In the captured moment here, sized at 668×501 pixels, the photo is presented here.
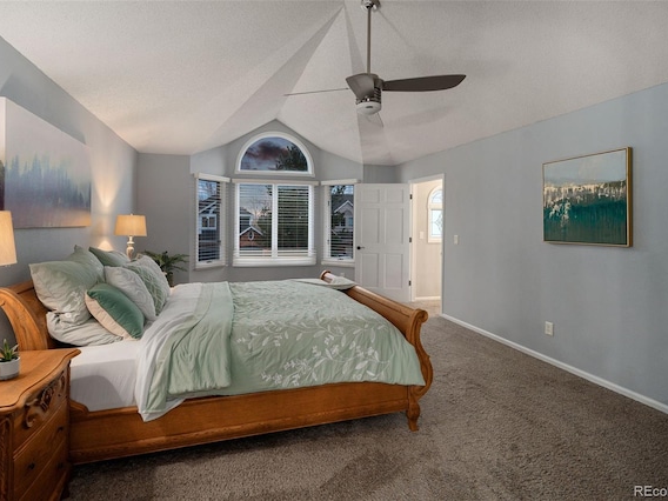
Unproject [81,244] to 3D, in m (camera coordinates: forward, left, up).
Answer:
(3.29, 2.19, 0.06)

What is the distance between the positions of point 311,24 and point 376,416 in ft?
10.3

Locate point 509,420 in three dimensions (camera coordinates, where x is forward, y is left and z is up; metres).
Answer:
(2.57, -1.19, -1.15)

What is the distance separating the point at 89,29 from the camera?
2.33m

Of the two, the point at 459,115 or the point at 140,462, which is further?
the point at 459,115

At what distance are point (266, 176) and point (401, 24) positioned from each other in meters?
3.88

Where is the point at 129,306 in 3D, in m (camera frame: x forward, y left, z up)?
(2.19, 1.18, -0.32)

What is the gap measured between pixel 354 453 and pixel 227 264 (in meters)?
4.65

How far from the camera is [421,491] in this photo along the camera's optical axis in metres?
1.88

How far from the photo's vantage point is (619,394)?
2.98 meters

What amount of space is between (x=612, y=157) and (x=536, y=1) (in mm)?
1389

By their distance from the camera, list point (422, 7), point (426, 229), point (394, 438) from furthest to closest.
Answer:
point (426, 229)
point (422, 7)
point (394, 438)

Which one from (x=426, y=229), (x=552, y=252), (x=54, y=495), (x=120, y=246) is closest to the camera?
(x=54, y=495)

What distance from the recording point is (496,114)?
3.94 m

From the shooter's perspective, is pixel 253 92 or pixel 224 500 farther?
pixel 253 92

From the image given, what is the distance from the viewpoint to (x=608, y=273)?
314cm

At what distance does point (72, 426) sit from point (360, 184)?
5.17m

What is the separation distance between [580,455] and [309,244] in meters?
5.08

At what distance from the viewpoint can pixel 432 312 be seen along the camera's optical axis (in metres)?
5.69

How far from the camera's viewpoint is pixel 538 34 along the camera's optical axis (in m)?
2.76

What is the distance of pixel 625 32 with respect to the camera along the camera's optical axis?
8.20 ft

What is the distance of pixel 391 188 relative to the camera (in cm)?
628

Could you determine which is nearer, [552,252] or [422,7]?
[422,7]
